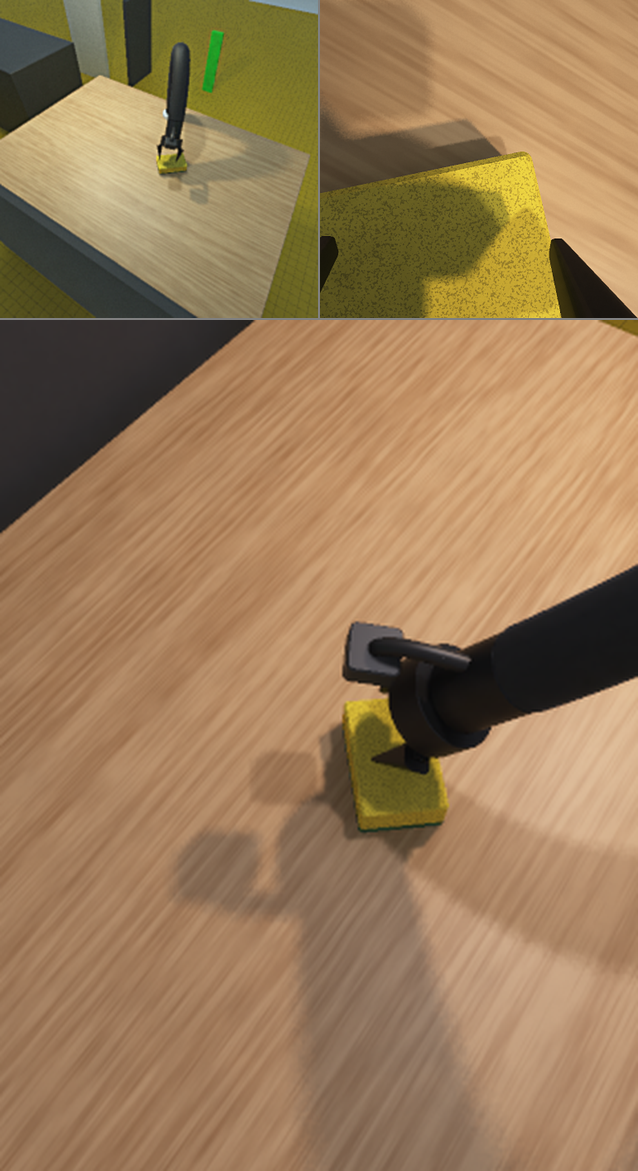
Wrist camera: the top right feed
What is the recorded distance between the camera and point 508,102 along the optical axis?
150mm

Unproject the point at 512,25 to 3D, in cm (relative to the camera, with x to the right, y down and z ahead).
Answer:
(1.7, -6.7, 15.5)

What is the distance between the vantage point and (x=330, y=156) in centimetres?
13.7

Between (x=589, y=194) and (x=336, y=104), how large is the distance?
124 millimetres

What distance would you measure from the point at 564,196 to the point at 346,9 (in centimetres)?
13.3

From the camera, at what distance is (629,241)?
15.1cm

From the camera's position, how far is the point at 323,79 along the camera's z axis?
5.50 inches

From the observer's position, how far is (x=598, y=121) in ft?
0.511

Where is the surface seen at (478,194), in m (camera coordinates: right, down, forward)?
(0.000, 0.013, 0.108)

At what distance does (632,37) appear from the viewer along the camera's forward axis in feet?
0.537

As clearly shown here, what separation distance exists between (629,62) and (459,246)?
0.131 m

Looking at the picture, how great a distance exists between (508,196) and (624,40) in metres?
0.115

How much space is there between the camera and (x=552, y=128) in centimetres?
15.2

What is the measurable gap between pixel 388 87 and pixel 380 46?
0.065 feet

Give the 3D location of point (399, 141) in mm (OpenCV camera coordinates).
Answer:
(-35, -8, 141)

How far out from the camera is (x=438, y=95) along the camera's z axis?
14.6 centimetres

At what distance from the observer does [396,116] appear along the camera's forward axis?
142 millimetres
